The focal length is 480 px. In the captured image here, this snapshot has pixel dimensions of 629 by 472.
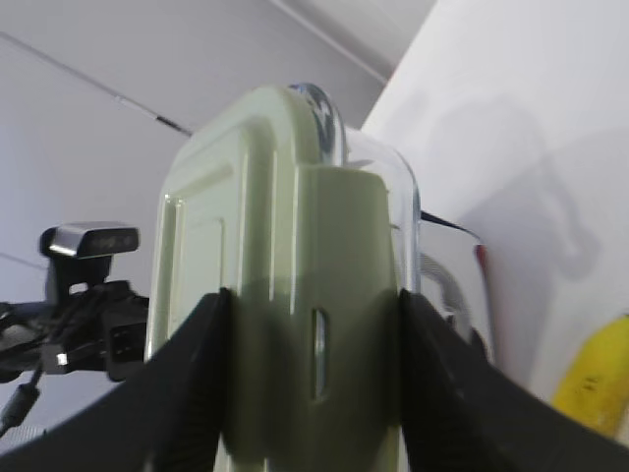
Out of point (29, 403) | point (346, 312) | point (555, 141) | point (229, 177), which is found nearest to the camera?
point (346, 312)

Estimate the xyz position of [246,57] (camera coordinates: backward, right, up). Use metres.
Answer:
(-1.114, -0.163, 0.370)

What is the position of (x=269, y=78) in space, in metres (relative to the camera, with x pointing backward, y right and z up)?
(-1.150, -0.112, 0.333)

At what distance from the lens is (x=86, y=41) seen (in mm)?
955

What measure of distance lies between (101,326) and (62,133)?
2.398 feet

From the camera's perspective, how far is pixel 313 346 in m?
0.100

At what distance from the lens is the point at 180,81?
104.4cm

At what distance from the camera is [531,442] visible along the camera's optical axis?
6.1 cm

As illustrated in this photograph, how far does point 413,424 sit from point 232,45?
1.110 m

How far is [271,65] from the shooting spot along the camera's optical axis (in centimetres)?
114.5

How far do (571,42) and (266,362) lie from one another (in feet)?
1.651

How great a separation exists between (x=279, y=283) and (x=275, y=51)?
112.0 centimetres

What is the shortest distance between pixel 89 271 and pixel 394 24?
769mm

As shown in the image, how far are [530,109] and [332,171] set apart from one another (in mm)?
444

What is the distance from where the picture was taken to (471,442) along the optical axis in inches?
2.45

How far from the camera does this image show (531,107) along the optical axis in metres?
0.488

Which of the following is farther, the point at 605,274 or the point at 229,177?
the point at 605,274

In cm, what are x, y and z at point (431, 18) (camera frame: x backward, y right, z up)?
(-71.1, 16.9, 29.3)

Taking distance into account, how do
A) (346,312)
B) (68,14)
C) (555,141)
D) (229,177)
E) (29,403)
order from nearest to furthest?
(346,312) → (229,177) → (29,403) → (555,141) → (68,14)

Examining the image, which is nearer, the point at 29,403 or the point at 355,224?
the point at 355,224

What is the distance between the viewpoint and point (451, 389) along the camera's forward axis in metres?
0.075

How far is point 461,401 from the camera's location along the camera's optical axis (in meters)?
0.072

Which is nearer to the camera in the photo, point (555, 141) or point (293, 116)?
point (293, 116)
